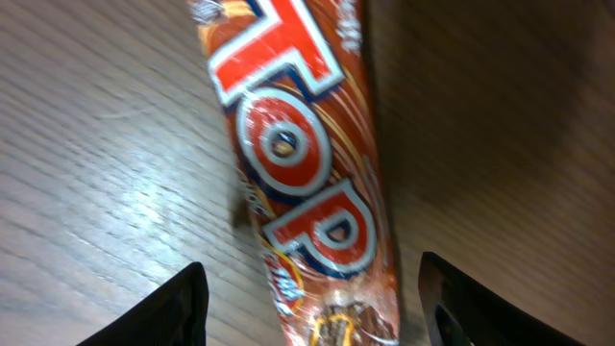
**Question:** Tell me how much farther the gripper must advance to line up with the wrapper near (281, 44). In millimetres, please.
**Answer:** 14

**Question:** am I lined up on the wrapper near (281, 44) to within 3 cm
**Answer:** No

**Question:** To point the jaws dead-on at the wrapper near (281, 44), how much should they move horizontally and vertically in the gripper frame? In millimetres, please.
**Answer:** 6 to the left, 68 up

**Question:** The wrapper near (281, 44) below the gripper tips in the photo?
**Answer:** No

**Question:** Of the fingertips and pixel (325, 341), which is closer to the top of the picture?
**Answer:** The fingertips

